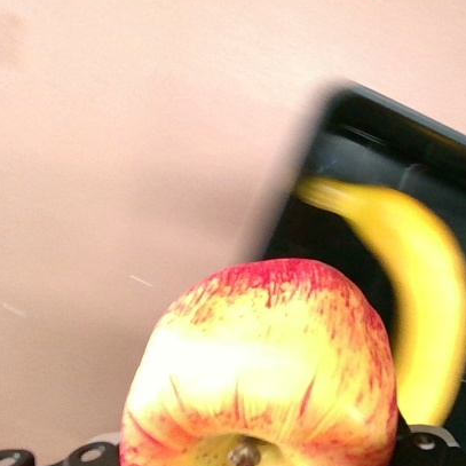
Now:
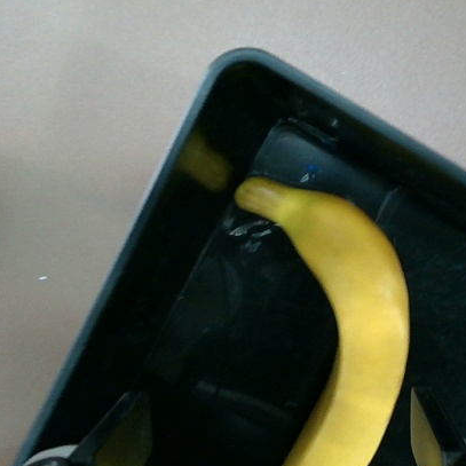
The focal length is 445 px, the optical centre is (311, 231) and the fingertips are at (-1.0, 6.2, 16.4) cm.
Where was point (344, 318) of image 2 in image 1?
[413, 291]
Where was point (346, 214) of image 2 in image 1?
[406, 204]
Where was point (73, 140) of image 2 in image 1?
[158, 157]
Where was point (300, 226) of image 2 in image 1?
[368, 218]
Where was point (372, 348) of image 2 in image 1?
[440, 314]
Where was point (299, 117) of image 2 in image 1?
[352, 123]
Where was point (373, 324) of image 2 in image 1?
[439, 294]
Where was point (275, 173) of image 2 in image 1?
[334, 172]
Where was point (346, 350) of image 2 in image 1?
[417, 318]
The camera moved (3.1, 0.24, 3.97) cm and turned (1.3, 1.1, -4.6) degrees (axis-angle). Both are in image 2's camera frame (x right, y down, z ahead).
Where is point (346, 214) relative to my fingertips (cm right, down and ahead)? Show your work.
Match in image 1: (406, 204)
Lens distortion: small
Corrected for the turn = (406, 204) rotated by (-1.3, -1.1, 4.6) degrees = (398, 222)
Parallax in x = 398 - 346 = 52 px
Pixels from centre = 398 - 311 = 87 px
Depth = (focal length · move right - pixels from centre · move ahead) / parallax = (445 · 3.1 - 87 · 3.97) / 52 = (1379.5 - 345.39) / 52 = 1034.11 / 52 = 19.9 cm
Right of the camera = (x - centre x) · depth / focal length = (346 - 311) · 19.9 / 445 = 1.6 cm
Down from the camera = (y - centre y) · depth / focal length = (214 - 231) · 19.9 / 445 = -0.8 cm
Offset = (right, down, depth) - fingertips = (1.6, -0.8, 19.9) - (-1.0, 6.2, 16.4) = (2.6, -7.0, 3.5) cm
If I closed now, would that point be between the fingertips? no
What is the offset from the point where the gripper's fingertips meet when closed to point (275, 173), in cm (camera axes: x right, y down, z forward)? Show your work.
Match in image 1: (334, 172)
Lens distortion: small
Corrected for the turn = (334, 172) rotated by (-1.3, -1.1, 4.6) degrees = (330, 184)
Parallax in x = 330 - 275 = 55 px
Pixels from centre = 330 - 311 = 19 px
Depth = (focal length · move right - pixels from centre · move ahead) / parallax = (445 · 3.1 - 19 · 3.97) / 55 = (1379.5 - 75.43) / 55 = 1304.07 / 55 = 23.7 cm
Right of the camera = (x - centre x) · depth / focal length = (275 - 311) · 23.7 / 445 = -1.9 cm
Down from the camera = (y - centre y) · depth / focal length = (173 - 231) · 23.7 / 445 = -3.1 cm
Offset = (right, down, depth) - fingertips = (-1.9, -3.1, 23.7) - (-1.0, 6.2, 16.4) = (-0.9, -9.3, 7.3) cm
If I closed now, would that point be between the fingertips? no
